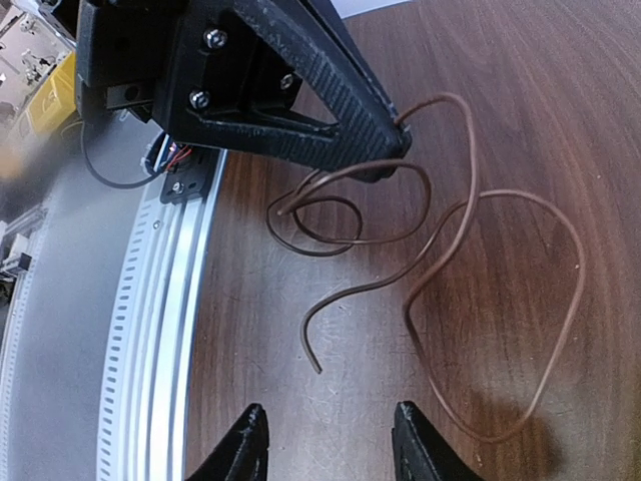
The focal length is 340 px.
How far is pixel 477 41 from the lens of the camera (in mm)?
277

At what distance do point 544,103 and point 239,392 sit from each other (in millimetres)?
326

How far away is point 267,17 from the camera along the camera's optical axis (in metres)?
0.07

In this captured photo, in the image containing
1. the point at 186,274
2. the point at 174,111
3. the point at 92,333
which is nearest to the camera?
the point at 174,111

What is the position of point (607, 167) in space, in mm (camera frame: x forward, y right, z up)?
(182, 203, 51)

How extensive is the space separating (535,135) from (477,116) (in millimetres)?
50

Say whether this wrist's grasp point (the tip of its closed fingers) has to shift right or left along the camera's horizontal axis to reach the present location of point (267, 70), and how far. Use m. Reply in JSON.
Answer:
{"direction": "left", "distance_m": 0.021}

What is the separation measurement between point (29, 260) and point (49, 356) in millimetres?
273

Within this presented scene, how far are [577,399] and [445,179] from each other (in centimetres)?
17.1

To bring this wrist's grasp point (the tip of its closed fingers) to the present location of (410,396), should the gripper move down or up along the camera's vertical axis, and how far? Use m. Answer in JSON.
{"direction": "down", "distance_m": 0.038}

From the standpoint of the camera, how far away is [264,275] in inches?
10.15

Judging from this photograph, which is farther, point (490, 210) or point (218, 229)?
point (218, 229)

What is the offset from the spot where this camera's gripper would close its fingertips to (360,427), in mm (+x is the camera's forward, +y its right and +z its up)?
(92, 19, -60)

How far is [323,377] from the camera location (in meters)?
0.21

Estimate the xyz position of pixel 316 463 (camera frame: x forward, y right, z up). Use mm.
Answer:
(182, -5, -142)

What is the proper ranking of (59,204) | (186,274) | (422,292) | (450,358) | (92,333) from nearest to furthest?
(450,358) < (422,292) < (186,274) < (92,333) < (59,204)

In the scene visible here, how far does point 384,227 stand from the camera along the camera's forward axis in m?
0.23

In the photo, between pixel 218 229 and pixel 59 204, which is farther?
pixel 59 204

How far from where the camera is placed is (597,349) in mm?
146

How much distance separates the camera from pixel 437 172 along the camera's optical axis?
0.24 m

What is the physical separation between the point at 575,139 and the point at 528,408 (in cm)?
19.1

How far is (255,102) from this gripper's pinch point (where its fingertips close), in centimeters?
10.6

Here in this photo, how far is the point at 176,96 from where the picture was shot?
0.10 meters

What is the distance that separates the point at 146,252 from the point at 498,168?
338 mm

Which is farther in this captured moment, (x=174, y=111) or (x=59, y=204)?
(x=59, y=204)

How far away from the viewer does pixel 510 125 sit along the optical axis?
227 millimetres

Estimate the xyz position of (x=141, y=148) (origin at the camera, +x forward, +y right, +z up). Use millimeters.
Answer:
(433, -267, 130)
